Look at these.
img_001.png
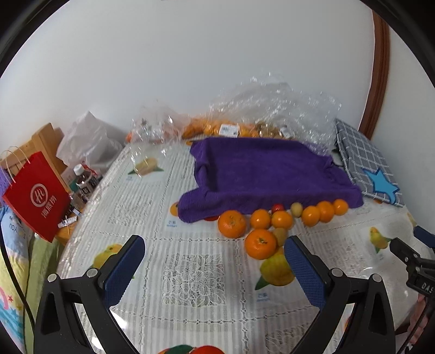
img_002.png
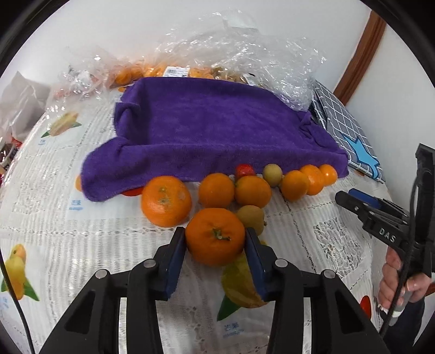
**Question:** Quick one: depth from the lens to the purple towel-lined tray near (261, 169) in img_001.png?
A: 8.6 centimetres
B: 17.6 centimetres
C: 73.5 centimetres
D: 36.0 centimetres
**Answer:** D

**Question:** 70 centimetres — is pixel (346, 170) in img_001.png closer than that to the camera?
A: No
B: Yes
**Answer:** B

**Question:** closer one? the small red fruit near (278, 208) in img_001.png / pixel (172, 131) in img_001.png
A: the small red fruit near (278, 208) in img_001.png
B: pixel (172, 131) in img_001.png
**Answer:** A

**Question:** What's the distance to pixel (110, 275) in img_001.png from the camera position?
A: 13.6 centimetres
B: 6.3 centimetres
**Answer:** B

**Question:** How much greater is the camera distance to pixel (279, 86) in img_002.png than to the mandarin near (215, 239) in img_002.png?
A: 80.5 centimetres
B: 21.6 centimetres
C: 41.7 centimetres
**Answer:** B

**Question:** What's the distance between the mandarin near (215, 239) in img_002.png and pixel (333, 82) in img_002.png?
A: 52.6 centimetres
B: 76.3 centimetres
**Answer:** B

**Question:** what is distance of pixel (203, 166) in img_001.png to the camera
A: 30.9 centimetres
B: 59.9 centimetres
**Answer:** A

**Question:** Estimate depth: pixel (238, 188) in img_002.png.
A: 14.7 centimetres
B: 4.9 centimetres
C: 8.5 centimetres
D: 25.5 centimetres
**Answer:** A

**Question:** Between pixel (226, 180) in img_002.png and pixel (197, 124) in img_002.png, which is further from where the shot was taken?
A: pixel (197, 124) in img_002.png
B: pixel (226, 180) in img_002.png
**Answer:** A

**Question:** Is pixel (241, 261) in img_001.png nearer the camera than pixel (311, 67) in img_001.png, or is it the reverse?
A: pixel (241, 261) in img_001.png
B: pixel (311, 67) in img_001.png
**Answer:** A

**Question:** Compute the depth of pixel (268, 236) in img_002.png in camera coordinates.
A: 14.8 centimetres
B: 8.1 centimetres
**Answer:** A

